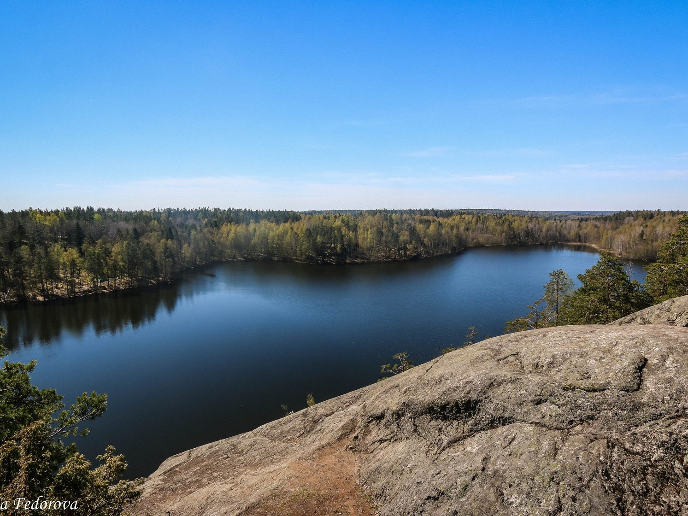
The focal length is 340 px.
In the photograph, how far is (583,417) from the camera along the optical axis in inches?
309

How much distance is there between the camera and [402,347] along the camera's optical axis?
41720mm

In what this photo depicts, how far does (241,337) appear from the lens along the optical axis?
47.0 meters

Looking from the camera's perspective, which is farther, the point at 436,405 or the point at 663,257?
the point at 663,257

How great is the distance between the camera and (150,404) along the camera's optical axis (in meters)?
31.8

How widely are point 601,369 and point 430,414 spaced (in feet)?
16.7

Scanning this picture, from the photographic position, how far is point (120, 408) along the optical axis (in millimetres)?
31302

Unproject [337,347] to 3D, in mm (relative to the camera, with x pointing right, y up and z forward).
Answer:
(-761, -11201, 42758)

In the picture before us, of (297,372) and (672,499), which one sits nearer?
(672,499)

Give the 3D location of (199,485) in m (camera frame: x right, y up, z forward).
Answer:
(-5.73, -9.10, 13.81)

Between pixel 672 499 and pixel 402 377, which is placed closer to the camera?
pixel 672 499

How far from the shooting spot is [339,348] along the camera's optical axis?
4232cm

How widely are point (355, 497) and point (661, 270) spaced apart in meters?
22.9

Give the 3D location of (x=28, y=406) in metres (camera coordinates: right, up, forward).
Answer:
(-9.99, -4.71, 11.10)

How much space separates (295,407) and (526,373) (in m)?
25.0

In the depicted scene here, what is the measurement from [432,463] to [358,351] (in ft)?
106

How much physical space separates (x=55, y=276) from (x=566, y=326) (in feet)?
286

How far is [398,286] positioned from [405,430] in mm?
65099

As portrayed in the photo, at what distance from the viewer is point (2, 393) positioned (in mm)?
10597

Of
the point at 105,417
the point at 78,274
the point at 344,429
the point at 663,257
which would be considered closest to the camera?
the point at 344,429

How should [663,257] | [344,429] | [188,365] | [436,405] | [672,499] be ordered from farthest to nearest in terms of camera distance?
[188,365]
[663,257]
[344,429]
[436,405]
[672,499]

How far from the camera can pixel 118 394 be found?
3352 cm

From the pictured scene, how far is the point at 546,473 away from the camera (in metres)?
7.15
